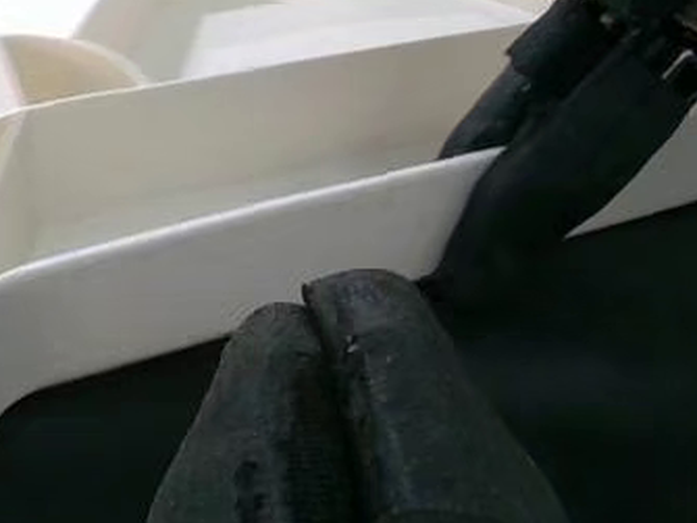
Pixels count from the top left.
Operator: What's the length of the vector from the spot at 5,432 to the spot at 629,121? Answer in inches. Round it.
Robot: 6
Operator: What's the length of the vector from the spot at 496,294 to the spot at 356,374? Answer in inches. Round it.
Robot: 7
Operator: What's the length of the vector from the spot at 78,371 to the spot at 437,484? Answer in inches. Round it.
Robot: 6
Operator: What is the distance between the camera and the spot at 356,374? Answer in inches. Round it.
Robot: 3
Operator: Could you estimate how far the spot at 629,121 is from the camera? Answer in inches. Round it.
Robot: 8
